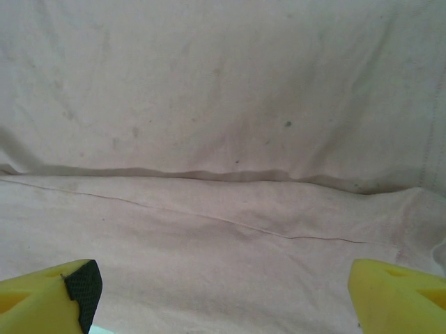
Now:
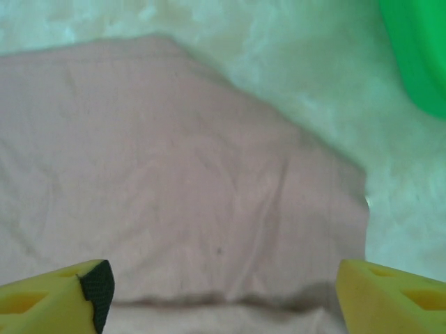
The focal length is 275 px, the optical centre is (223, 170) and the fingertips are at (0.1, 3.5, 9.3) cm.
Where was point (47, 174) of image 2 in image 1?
[98, 32]
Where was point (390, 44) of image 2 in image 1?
out of view
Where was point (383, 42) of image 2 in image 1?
out of view
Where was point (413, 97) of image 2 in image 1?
out of view
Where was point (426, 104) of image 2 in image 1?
out of view
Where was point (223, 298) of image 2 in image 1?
[287, 175]
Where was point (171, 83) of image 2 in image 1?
out of view
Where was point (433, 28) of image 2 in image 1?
out of view
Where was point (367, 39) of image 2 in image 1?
out of view
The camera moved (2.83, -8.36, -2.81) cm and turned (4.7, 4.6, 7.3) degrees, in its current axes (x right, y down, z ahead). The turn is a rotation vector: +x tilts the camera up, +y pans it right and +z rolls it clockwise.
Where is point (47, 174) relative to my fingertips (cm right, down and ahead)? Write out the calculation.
In image 1: (98, 32)
Lens distortion: small
With the camera's turn undone = (98, 32) rotated by (-4.7, -4.6, -7.3) degrees = (60, 72)
Disparity in y = 72 - 174 = -102 px
Pixels from centre = 72 - 170 = -98 px
Depth = (focal length * move down - pixels from centre * move ahead) / disparity = (275 * (-8.36) - (-98) * (-2.81)) / (-102) = (-2299 - 275.38) / (-102) = -2574.38 / (-102) = 25.2 cm
Right of the camera = (x - centre x) * depth / focal length = (47 - 223) * 25.2 / 275 = -16.1 cm
Down from the camera = (y - centre y) * depth / focal length = (174 - 170) * 25.2 / 275 = 0.4 cm
Offset = (right, down, depth) - fingertips = (-16.1, 0.4, 25.2) - (0.1, 3.5, 9.3) = (-16.2, -3.1, 15.9) cm
Would the fingertips close on that exact spot? no
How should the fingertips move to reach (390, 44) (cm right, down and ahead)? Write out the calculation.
In image 1: out of view, so can't triangulate
Depth by eye: about 20.0 cm
Right of the camera: about 12.4 cm
Down from the camera: about -9.2 cm
Offset = (right, down, depth) - fingertips = (12.4, -9.2, 20.0) - (0.1, 3.5, 9.3) = (12.3, -12.7, 10.7) cm
Would the fingertips close on that exact spot? no
